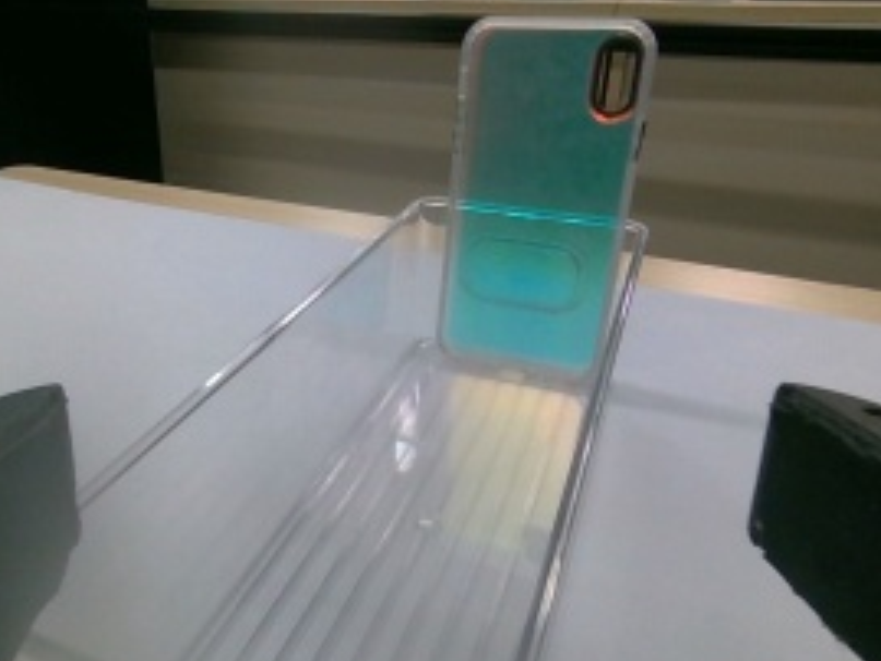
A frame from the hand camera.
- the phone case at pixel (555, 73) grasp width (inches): 2.8
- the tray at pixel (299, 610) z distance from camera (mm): 218
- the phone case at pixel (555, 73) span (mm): 147
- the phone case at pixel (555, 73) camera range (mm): 276
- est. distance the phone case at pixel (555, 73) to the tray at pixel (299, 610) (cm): 21.9
